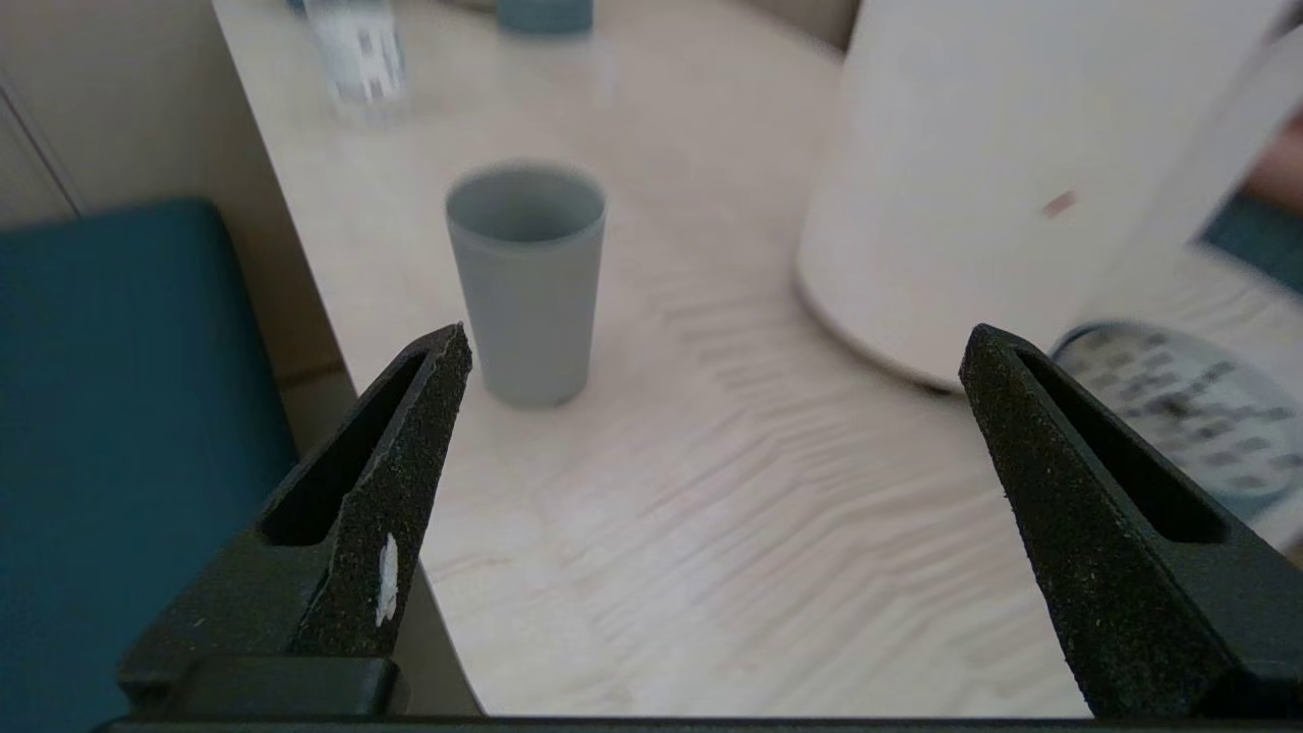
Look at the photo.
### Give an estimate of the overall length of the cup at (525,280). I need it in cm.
approximately 12.6cm

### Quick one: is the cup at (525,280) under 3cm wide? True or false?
false

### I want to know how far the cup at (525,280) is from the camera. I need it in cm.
approximately 29.6cm

